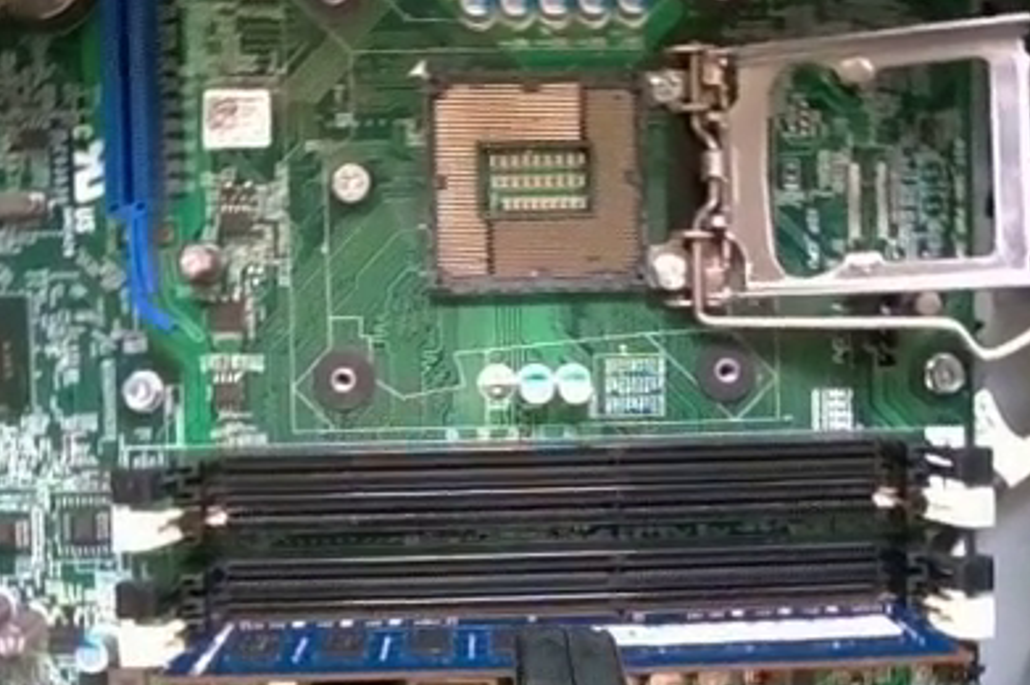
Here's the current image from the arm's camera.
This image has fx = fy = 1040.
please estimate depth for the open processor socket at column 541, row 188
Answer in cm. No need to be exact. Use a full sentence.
The open processor socket at column 541, row 188 sits 20 centimetres from the camera.
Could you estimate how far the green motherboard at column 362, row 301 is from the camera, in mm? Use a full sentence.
The camera sees the green motherboard at column 362, row 301 at a depth of 203 millimetres.
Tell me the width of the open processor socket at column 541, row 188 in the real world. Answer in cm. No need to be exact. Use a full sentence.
The real width of the open processor socket at column 541, row 188 is roughly 4 centimetres.
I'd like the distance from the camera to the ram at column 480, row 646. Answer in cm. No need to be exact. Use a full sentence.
The ram at column 480, row 646 sits 19 centimetres from the camera.
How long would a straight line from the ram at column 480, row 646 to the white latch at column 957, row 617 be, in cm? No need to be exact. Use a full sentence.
The Euclidean distance from the ram at column 480, row 646 to the white latch at column 957, row 617 measures 9 centimetres.
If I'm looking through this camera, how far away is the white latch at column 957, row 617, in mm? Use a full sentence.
From where the picture was taken, the white latch at column 957, row 617 is about 188 millimetres away.
